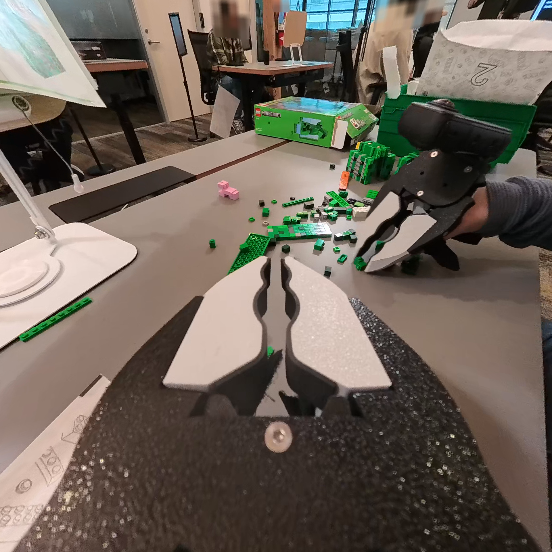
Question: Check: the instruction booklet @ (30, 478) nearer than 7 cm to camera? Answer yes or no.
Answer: no

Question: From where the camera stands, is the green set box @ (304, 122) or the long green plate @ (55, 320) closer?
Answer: long green plate

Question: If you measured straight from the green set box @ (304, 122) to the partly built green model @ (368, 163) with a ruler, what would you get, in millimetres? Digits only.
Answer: 297

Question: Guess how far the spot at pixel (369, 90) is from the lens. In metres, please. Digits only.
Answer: 1.91

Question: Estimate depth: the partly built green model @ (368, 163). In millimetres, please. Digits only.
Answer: 458

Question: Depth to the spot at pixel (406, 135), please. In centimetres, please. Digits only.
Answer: 20

